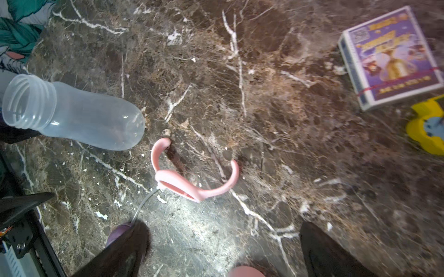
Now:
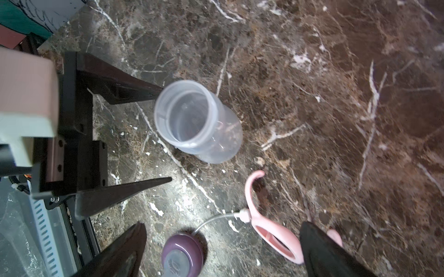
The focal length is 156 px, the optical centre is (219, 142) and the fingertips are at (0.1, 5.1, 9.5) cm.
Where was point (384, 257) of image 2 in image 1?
[283, 164]
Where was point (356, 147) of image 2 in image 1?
[232, 82]
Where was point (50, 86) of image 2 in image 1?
out of view
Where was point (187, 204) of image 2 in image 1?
[123, 198]
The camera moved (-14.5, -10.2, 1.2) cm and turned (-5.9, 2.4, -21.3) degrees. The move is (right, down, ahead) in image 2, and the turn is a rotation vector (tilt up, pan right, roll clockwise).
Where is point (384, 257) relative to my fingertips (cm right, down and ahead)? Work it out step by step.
Match in image 1: (283, 164)
Lens distortion: small
With the camera's turn undone = (283, 164) rotated by (5.9, -2.4, 21.3) degrees = (266, 168)
Shift in x = 266 - 384 = -118 px
Pixels from centre = 266 - 219 = 47 px
Depth = (focal length * move right - pixels from centre * move ahead) / shift = (156 * (-14.5) - 47 * 1.2) / (-118) = (-2262 - 56.4) / (-118) = -2318.4 / (-118) = 19.6 cm
Right of the camera ≈ 20.8 cm
Down from the camera ≈ 13.5 cm
From the fingertips = (right, down, depth) - fingertips = (20.8, 13.5, 19.6) - (0.1, 5.1, 9.5) = (20.7, 8.4, 10.1) cm
Is that point where the fingertips would close? no
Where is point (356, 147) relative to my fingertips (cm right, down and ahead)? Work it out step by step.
Match in image 1: (232, 82)
Lens distortion: small
With the camera's turn undone = (232, 82) rotated by (5.9, -2.4, 21.3) degrees = (251, 72)
Shift in x = 251 - 356 = -105 px
Pixels from centre = 251 - 219 = 32 px
Depth = (focal length * move right - pixels from centre * move ahead) / shift = (156 * (-14.5) - 32 * 1.2) / (-105) = (-2262 - 38.4) / (-105) = -2300.4 / (-105) = 21.9 cm
Right of the camera = (x - centre x) * depth / focal length = (356 - 219) * 21.9 / 156 = 19.2 cm
Down from the camera = (y - centre y) * depth / focal length = (147 - 142) * 21.9 / 156 = 0.7 cm
From the fingertips = (right, down, depth) - fingertips = (19.2, 0.7, 21.9) - (0.1, 5.1, 9.5) = (19.1, -4.4, 12.4) cm
Is that point where the fingertips would close? no
